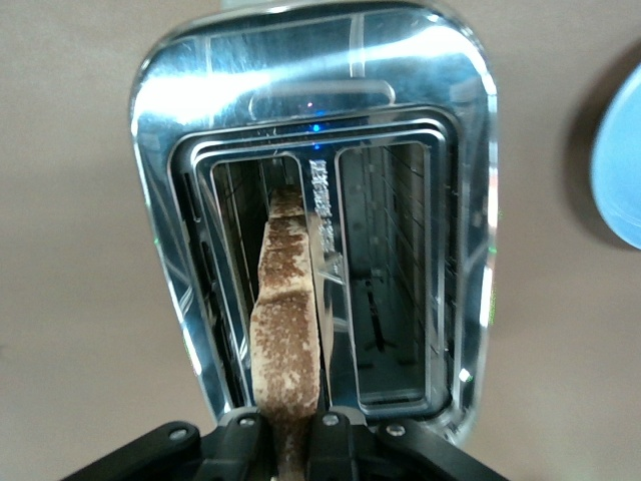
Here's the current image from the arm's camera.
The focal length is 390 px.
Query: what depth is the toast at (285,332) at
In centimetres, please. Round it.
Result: 13 centimetres
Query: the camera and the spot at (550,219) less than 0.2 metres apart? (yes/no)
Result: No
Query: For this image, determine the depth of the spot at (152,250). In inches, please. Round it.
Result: 15 inches
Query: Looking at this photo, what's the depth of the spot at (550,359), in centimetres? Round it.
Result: 42 centimetres
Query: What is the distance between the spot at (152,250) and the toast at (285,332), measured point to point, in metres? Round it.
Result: 0.28 metres
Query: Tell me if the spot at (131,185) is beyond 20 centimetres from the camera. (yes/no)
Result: Yes
